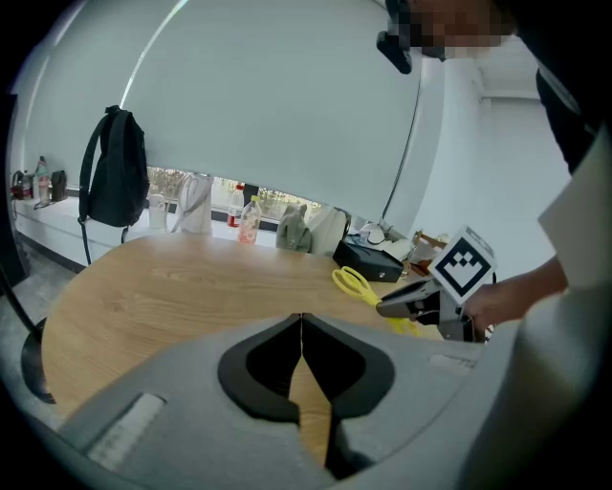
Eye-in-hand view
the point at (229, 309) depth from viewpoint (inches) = 8.4
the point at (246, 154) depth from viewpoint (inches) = 22.8
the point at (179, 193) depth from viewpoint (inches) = 20.2
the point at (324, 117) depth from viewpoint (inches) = 23.6
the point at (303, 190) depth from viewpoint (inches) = 28.8
